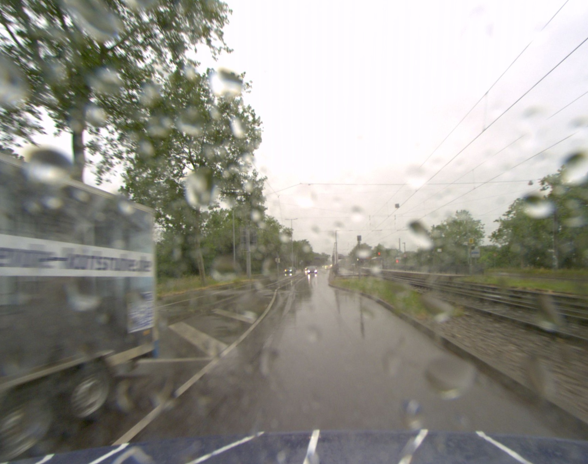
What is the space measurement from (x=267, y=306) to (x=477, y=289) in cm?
1215

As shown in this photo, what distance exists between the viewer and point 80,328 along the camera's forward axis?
3.57m

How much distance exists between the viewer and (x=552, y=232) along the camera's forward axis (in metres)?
40.9

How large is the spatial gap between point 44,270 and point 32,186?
803mm

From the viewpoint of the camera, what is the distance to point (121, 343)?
4177 mm

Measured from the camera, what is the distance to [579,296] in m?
11.7

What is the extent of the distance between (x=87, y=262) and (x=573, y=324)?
31.2 feet

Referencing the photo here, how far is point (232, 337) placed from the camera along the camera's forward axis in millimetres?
7932

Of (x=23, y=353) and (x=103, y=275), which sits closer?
(x=23, y=353)

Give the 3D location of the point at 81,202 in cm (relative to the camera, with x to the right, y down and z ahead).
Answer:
(-236, -30, 384)

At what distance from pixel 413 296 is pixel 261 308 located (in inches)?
246

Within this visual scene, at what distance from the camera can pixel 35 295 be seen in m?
3.15

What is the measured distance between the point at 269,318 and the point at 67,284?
7746mm

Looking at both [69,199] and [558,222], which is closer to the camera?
[69,199]

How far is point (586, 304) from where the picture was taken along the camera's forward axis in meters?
9.75

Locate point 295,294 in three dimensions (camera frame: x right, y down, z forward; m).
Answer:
(0.18, 3.86, 19.19)

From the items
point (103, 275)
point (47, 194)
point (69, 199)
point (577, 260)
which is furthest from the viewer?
point (577, 260)

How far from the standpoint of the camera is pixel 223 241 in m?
69.4

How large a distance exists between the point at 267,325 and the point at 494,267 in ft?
173

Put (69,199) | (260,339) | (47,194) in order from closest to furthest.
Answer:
(47,194) → (69,199) → (260,339)

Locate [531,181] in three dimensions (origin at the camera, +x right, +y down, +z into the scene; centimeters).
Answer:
(1869, -392, 2432)

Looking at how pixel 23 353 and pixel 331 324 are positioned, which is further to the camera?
pixel 331 324

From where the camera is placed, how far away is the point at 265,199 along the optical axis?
26508 millimetres
